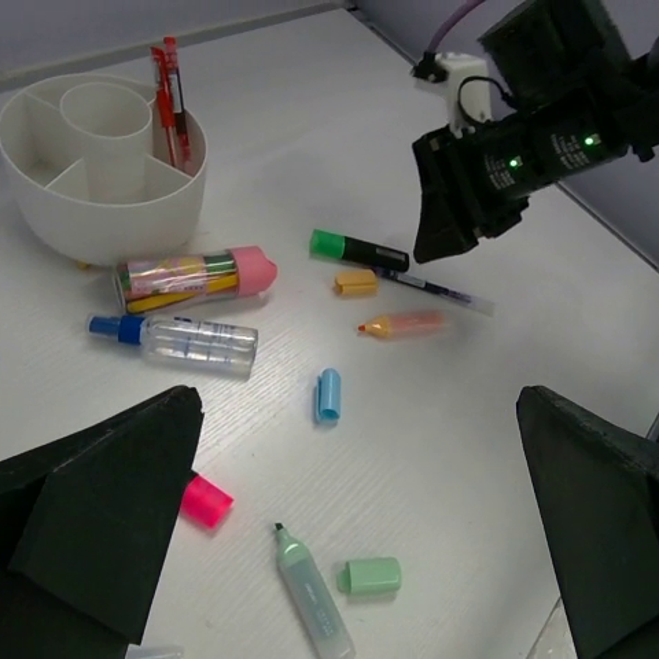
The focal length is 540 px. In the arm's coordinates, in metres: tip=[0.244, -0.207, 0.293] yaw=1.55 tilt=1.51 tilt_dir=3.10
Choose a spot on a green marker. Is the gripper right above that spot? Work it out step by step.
Green marker: at (315, 604)
Where the gripper would land: (248, 585)
Offset right in the image ≈ 0.046 m
Offset up in the image ≈ -0.012 m
Image right, in the arm's axes = (cos(yaw), sin(yaw)) = (cos(1.55), sin(1.55)) = (0.021, 1.000)
Image up, in the arm's axes = (-sin(yaw), cos(yaw)) = (-1.000, 0.021)
Move = offset right · image right + offset up · image up = 0.046 · (0.021, 1.000) + (-0.012) · (-1.000, 0.021) = (0.013, 0.046) m
Goal = tip + move = (0.244, -0.207) + (0.013, 0.046) = (0.257, -0.161) m
Distance to move = √(0.013² + 0.046²) = 0.048 m
Lined up (within 0.02 m)? 0.048 ≥ 0.02, so no
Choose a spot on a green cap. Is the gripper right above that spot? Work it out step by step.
Green cap: at (372, 575)
Where the gripper would land: (248, 585)
Offset right in the image ≈ 0.087 m
Offset up in the image ≈ 0.008 m
Image right, in the arm's axes = (cos(yaw), sin(yaw)) = (cos(1.55), sin(1.55)) = (0.021, 1.000)
Image up, in the arm's axes = (-sin(yaw), cos(yaw)) = (-1.000, 0.021)
Move = offset right · image right + offset up · image up = 0.087 · (0.021, 1.000) + 0.008 · (-1.000, 0.021) = (-0.006, 0.087) m
Goal = tip + move = (0.244, -0.207) + (-0.006, 0.087) = (0.238, -0.120) m
Distance to move = √((-0.006)² + 0.087²) = 0.087 m
Lined up (within 0.02 m)? 0.087 ≥ 0.02, so no
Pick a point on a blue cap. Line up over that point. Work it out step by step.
Blue cap: at (327, 404)
Where the gripper would land: (248, 585)
Offset right in the image ≈ 0.045 m
Offset up in the image ≈ 0.137 m
Image right, in the arm's axes = (cos(yaw), sin(yaw)) = (cos(1.55), sin(1.55)) = (0.021, 1.000)
Image up, in the arm's axes = (-sin(yaw), cos(yaw)) = (-1.000, 0.021)
Move = offset right · image right + offset up · image up = 0.045 · (0.021, 1.000) + 0.137 · (-1.000, 0.021) = (-0.136, 0.048) m
Goal = tip + move = (0.244, -0.207) + (-0.136, 0.048) = (0.108, -0.159) m
Distance to move = √((-0.136)² + 0.048²) = 0.144 m
Lined up before the move (within 0.02 m)? 0.144 ≥ 0.02, so no
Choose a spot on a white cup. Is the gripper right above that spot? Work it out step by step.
White cup: at (107, 117)
Where the gripper would land: (248, 585)
Offset right in the image ≈ -0.163 m
Offset up in the image ≈ 0.313 m
Image right, in the arm's axes = (cos(yaw), sin(yaw)) = (cos(1.55), sin(1.55)) = (0.021, 1.000)
Image up, in the arm's axes = (-sin(yaw), cos(yaw)) = (-1.000, 0.021)
Move = offset right · image right + offset up · image up = -0.163 · (0.021, 1.000) + 0.313 · (-1.000, 0.021) = (-0.316, -0.156) m
Goal = tip + move = (0.244, -0.207) + (-0.316, -0.156) = (-0.072, -0.363) m
Distance to move = √((-0.316)² + (-0.156)²) = 0.352 m
Lined up (within 0.02 m)? 0.352 ≥ 0.02, so no
